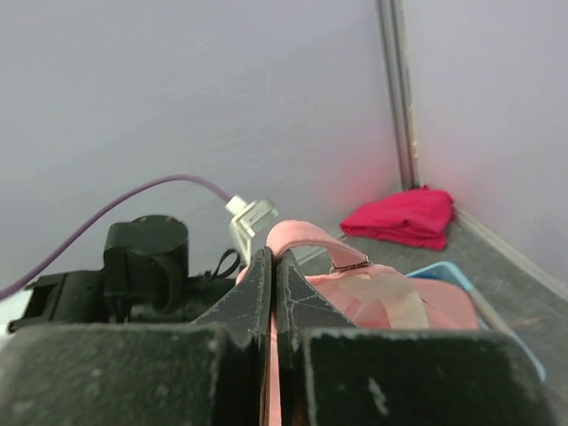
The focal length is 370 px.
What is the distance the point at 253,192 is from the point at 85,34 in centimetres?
38.2

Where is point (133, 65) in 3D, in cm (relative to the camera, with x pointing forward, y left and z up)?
(56.5, 22.9, 22.5)

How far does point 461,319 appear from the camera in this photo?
524mm

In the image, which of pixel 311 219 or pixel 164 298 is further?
pixel 311 219

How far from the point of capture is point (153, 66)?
0.576m

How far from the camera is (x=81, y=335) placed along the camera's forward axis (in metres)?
0.034

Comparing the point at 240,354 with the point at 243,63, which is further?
the point at 243,63

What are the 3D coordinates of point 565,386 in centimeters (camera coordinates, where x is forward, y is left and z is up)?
(48.1, -36.7, -22.6)

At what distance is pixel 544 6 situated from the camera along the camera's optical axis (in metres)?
0.421

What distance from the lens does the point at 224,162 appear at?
0.700 meters

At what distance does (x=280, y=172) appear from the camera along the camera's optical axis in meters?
0.756

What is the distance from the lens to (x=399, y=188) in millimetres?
901

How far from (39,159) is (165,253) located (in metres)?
0.407

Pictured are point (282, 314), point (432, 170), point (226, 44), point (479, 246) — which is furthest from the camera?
point (432, 170)

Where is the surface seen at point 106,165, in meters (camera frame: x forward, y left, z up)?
(0.622, 0.300, 0.080)

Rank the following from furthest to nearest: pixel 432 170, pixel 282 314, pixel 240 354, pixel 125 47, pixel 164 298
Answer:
pixel 432 170
pixel 125 47
pixel 164 298
pixel 282 314
pixel 240 354

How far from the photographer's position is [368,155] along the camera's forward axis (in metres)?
0.818

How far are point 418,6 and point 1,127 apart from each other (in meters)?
0.675

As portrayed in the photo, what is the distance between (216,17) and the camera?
1.889ft

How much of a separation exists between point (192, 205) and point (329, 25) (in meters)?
0.408

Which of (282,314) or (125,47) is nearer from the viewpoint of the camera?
(282,314)

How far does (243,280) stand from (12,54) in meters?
0.585

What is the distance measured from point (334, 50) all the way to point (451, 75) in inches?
8.00
